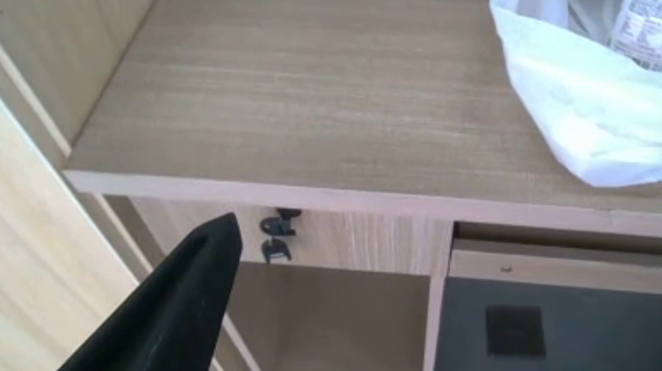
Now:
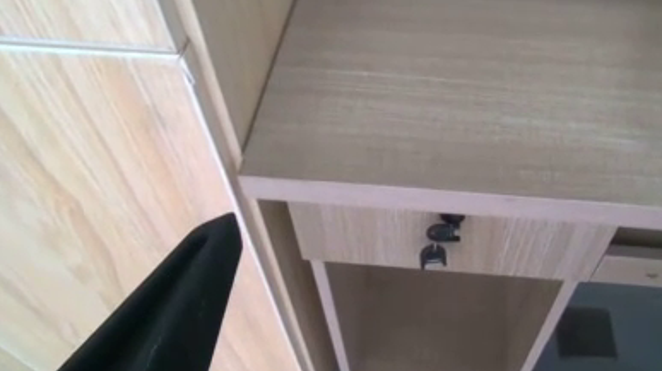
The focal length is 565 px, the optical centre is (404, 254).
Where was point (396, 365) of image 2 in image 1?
[313, 362]
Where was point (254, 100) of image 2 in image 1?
[92, 94]
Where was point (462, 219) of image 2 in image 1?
[299, 214]
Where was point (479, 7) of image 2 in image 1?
[340, 4]
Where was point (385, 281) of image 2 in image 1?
[308, 279]
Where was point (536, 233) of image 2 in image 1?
[375, 227]
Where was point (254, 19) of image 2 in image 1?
[84, 15]
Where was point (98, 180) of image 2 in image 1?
out of view
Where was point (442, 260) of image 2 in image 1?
[286, 254]
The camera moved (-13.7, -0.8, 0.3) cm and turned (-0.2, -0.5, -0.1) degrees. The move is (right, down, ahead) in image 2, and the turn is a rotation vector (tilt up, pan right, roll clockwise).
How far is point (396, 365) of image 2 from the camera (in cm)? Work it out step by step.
Match in image 1: (313, 362)
Lens distortion: small
Corrected for the turn = (313, 362) rotated by (0.2, 0.5, 0.1) degrees = (318, 360)
Shift in x = 318 - 396 = -78 px
Pixels from centre = 318 - 404 = -86 px
Depth = (focal length * move right - pixels from centre * move ahead) / shift = (565 * (-13.7) - (-86) * 0.3) / (-78) = (-7740.5 - (-25.8)) / (-78) = -7714.7 / (-78) = 98.9 cm
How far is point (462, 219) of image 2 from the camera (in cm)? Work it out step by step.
Match in image 1: (299, 214)
Lens distortion: small
Corrected for the turn = (299, 214) rotated by (0.2, 0.5, 0.1) degrees = (304, 212)
Shift in x = 304 - 462 = -158 px
Pixels from centre = 304 - 404 = -100 px
Depth = (focal length * move right - pixels from centre * move ahead) / shift = (565 * (-13.7) - (-100) * 0.3) / (-158) = (-7740.5 - (-30)) / (-158) = -7710.5 / (-158) = 48.8 cm
